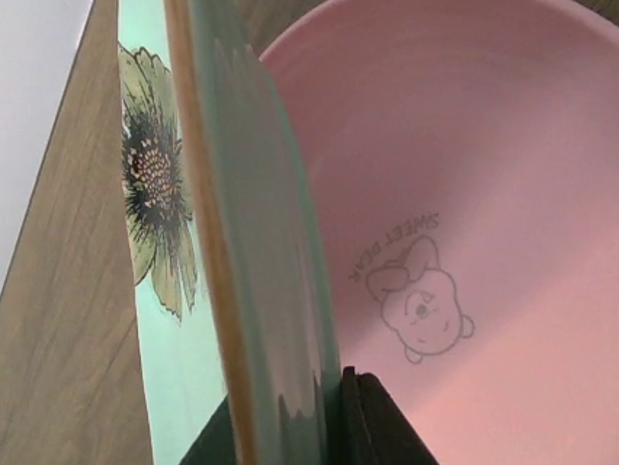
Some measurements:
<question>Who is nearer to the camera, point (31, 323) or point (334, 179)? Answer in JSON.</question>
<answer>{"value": "point (334, 179)"}</answer>
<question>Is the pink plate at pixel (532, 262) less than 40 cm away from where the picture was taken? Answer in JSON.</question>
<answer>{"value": true}</answer>
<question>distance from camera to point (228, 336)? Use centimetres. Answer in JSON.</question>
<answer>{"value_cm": 6.6}</answer>
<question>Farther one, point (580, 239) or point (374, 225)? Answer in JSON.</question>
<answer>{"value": "point (374, 225)"}</answer>
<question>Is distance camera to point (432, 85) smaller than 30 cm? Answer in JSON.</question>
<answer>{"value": true}</answer>
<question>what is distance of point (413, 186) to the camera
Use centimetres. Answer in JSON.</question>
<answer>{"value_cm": 19.1}</answer>
